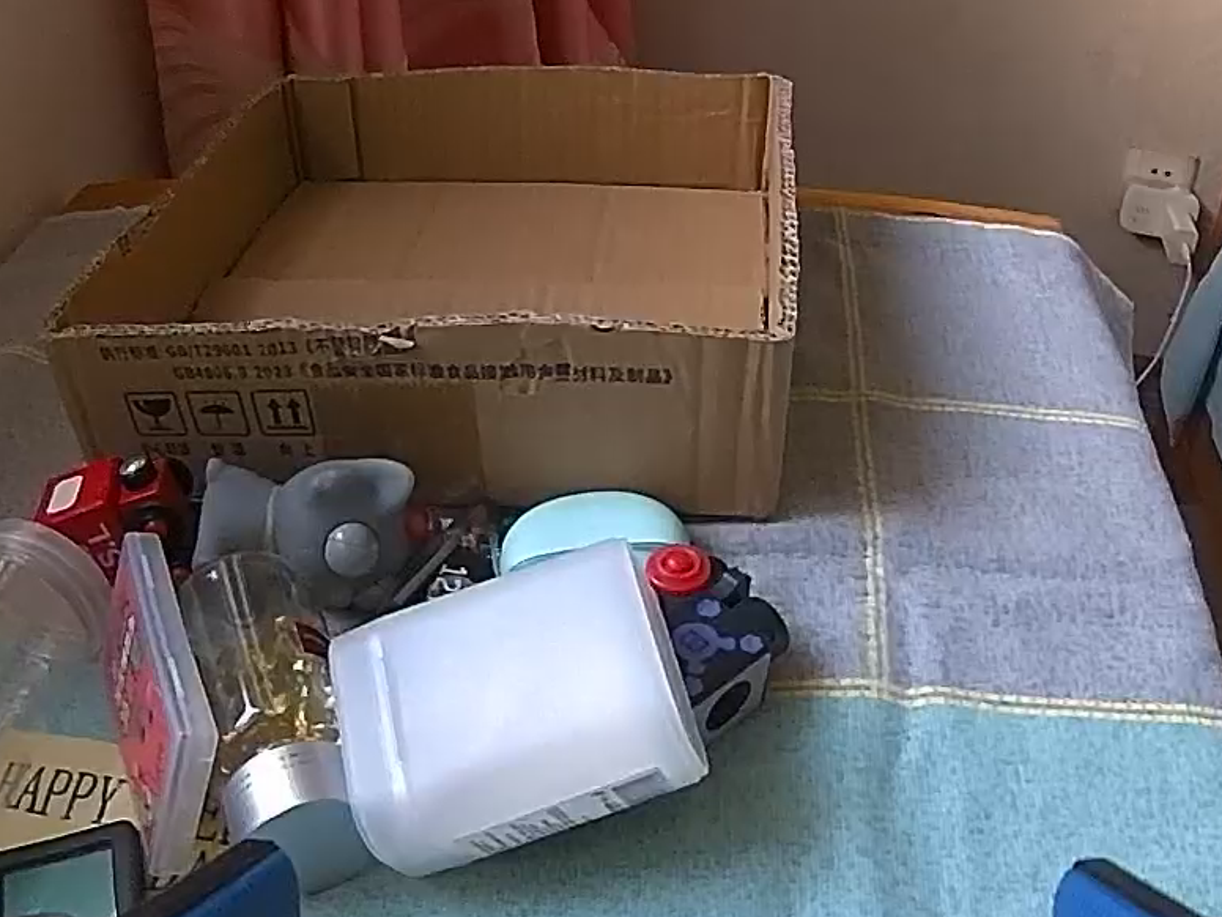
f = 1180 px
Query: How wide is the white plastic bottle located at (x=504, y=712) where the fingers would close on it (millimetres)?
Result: 85 millimetres
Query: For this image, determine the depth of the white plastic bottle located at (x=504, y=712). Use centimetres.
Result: 27.8 centimetres
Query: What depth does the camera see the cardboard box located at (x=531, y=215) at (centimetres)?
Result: 53.7 centimetres
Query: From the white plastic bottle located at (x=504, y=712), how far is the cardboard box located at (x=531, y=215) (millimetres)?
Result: 333 millimetres
